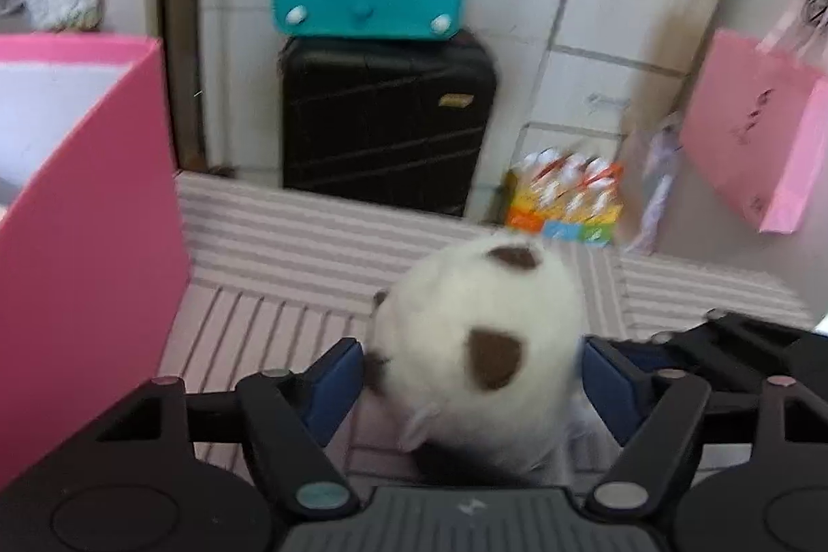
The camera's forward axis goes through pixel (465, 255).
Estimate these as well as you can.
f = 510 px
Question: Give the position of the panda plush in the camera frame (x right, y forward, z up), in inches.
Answer: [0.0, 5.3, -1.4]

